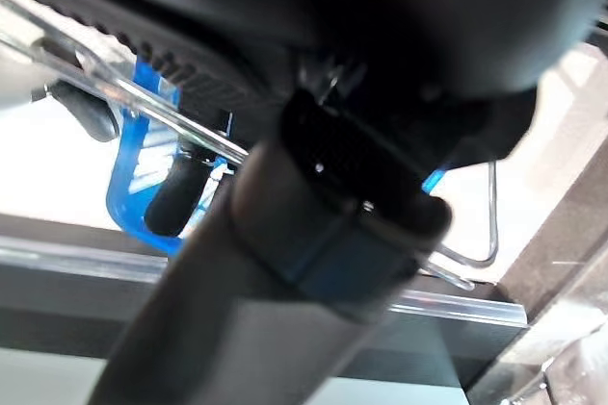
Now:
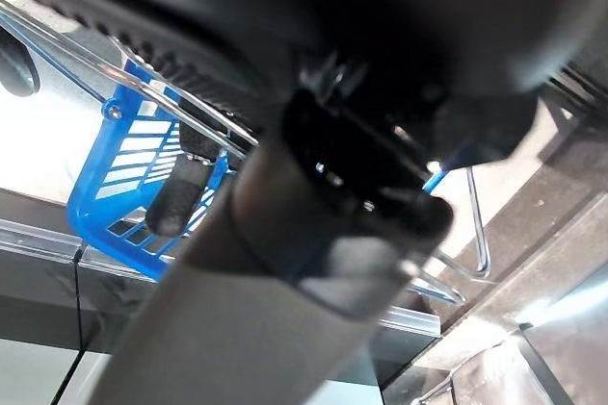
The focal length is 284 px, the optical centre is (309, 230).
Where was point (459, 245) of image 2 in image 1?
[533, 225]
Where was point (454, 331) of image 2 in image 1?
[542, 319]
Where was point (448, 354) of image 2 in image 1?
[538, 346]
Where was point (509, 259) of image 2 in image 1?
[596, 231]
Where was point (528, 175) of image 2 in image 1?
[603, 137]
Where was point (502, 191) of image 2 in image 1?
[576, 159]
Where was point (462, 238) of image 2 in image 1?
[537, 216]
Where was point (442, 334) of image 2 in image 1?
[530, 323]
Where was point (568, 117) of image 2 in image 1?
out of view
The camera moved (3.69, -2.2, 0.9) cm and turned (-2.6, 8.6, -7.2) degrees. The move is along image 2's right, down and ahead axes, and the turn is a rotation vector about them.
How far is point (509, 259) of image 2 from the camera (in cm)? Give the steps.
Match in image 1: (596, 231)
Lens distortion: small
With the camera's turn undone = (596, 231) rotated by (2.6, -8.6, 7.2) degrees = (519, 248)
Parallax in y = 248 − 259 = -11 px
Pixels from centre = 248 − 230 = 18 px
Depth = (focal length × move down − pixels from centre × move ahead) / parallax = (284 × (-2.2) − 18 × 0.9) / (-11) = (-624.8 − 16.2) / (-11) = -641 / (-11) = 58.3 cm
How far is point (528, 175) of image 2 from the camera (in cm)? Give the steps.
Match in image 1: (603, 137)
Lens distortion: too large to triangulate
Depth ≈ 57.6 cm
